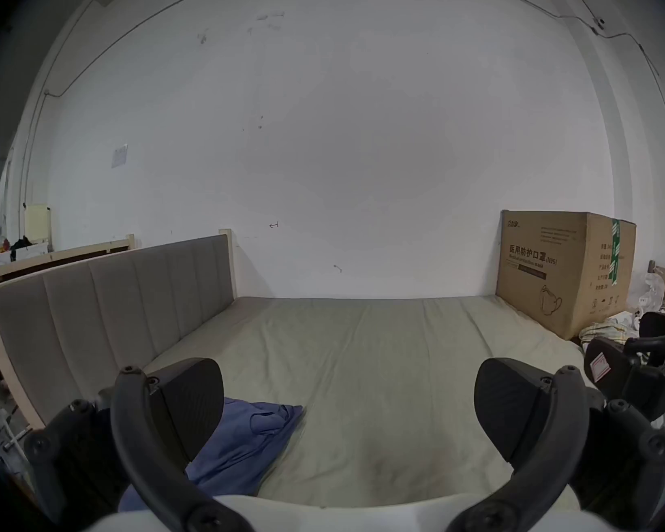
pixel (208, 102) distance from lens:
1.045 meters.
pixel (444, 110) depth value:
0.948 meters.
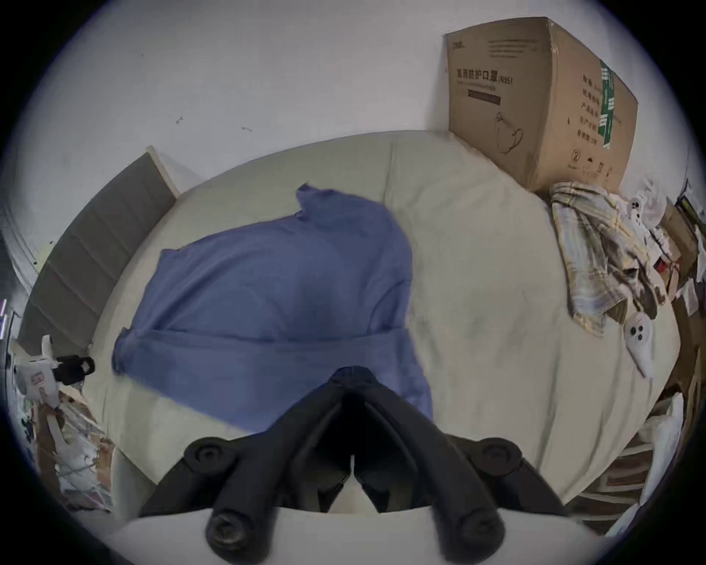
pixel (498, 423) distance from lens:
0.147 meters.
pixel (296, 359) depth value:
0.228 meters.
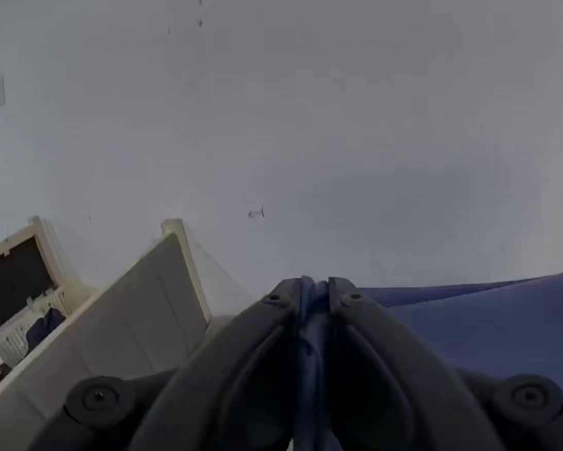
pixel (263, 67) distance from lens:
0.649 meters.
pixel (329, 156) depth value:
0.715 meters.
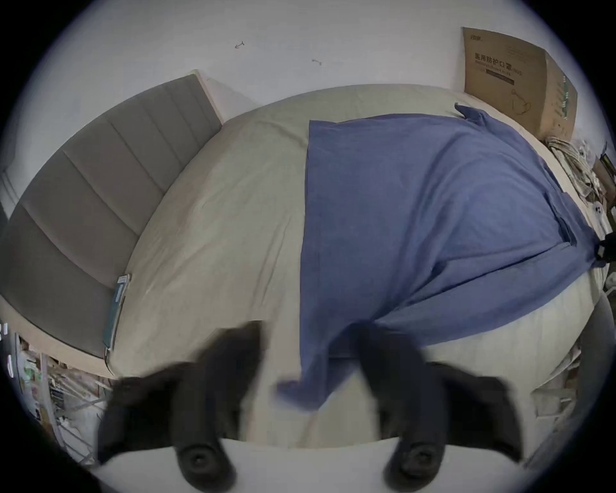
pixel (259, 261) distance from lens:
0.194 meters.
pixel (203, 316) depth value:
0.171 meters.
